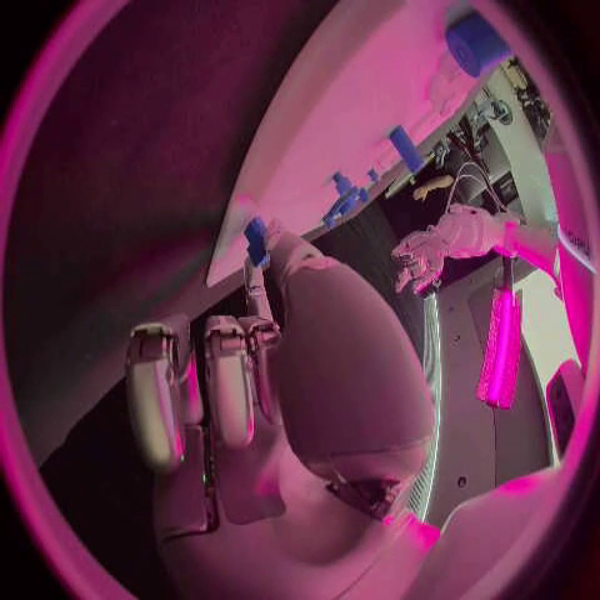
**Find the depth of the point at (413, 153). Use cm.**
10.6

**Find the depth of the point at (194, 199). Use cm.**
7.0

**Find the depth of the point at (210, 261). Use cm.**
13.8

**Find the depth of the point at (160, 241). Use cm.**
7.3

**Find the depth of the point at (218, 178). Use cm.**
7.1

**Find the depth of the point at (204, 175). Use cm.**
6.3

